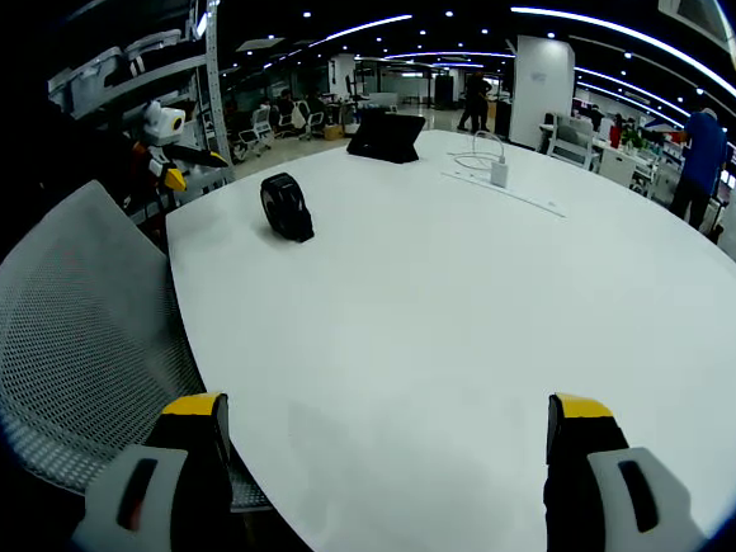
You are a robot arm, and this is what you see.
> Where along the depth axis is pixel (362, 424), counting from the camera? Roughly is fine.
7 inches.
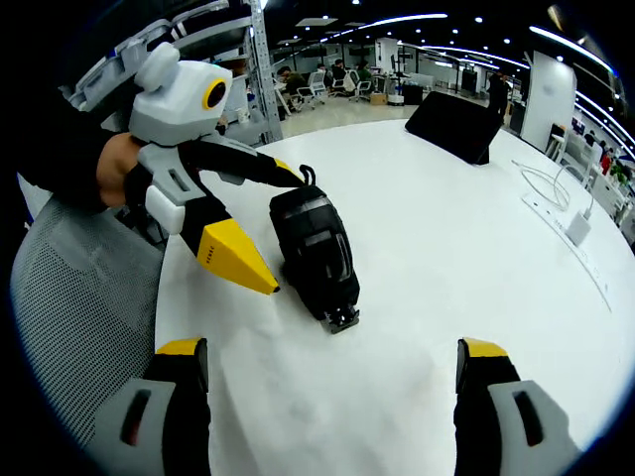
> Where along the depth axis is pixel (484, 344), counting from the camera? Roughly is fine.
3 inches.
